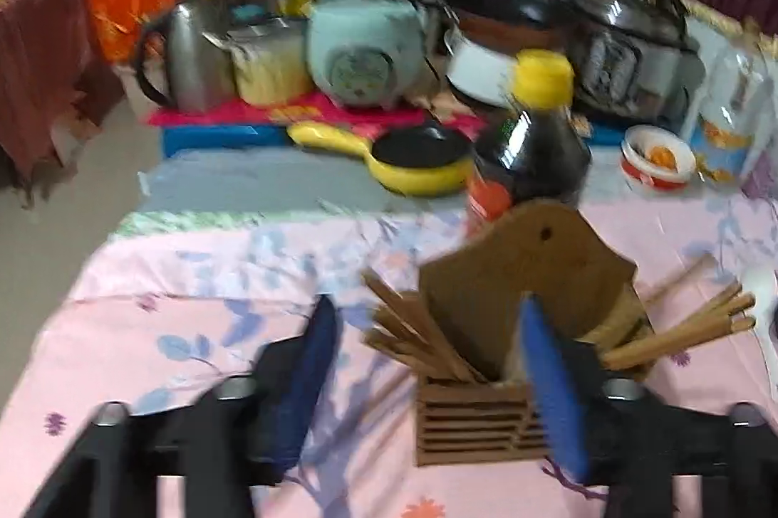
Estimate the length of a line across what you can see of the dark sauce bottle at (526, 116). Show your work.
Physical span ≈ 8.5 cm
Endpoints: (524, 50), (529, 200)
Span in the image = sqrt((529 - 524)^2 + (200 - 50)^2) = 150 px
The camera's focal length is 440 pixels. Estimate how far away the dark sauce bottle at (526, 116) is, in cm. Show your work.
Depth = focal length * physical span / span in the image = 440 * 8.5 / 150 = 24.9 cm
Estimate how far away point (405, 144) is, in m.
0.632
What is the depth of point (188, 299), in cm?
40.1
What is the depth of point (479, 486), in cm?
27.1
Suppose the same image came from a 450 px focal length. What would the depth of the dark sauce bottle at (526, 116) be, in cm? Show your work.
Depth = focal length * physical span / span in the image = 450 * 8.5 / 150 = 25.5 cm
